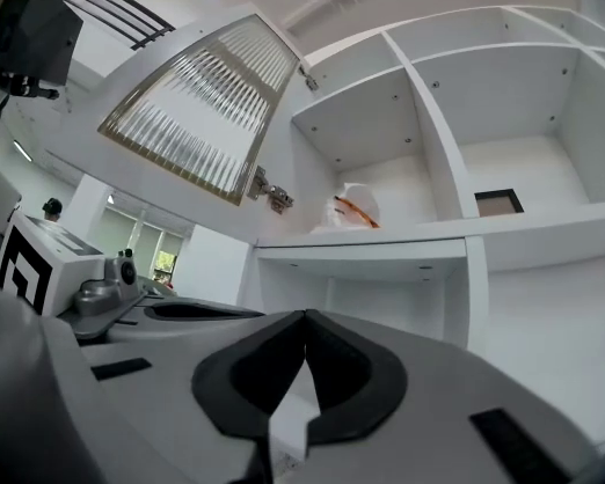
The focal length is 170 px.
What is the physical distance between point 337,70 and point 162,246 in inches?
292.75

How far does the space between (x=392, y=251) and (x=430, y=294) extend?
0.778 feet

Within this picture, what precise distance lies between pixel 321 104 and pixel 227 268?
2.484ft

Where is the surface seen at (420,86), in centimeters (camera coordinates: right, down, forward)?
(17.1, -22.1, 16.5)

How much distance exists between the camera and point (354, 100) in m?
0.28

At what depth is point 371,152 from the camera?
41.4 cm

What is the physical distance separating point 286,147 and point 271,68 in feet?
0.73

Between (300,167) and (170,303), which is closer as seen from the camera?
(170,303)

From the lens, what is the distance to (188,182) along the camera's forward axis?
0.19 meters

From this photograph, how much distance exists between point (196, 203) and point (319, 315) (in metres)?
0.20

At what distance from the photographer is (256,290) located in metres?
0.26

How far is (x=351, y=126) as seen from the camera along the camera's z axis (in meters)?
0.35

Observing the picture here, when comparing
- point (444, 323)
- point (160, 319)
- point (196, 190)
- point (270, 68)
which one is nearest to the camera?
point (160, 319)

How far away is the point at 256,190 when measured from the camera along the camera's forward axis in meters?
0.28

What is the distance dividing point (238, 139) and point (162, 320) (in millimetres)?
271

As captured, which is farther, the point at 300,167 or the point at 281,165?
the point at 300,167

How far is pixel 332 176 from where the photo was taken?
0.51 metres

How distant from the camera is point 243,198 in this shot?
0.26 m

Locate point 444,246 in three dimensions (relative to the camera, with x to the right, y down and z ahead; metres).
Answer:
(0.117, 0.006, 0.121)

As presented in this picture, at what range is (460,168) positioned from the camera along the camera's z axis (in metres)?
0.12

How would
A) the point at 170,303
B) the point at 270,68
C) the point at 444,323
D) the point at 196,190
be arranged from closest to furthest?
1. the point at 170,303
2. the point at 196,190
3. the point at 444,323
4. the point at 270,68

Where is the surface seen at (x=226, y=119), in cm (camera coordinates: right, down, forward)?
(-12.5, -19.6, 23.2)

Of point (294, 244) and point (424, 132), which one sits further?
point (424, 132)
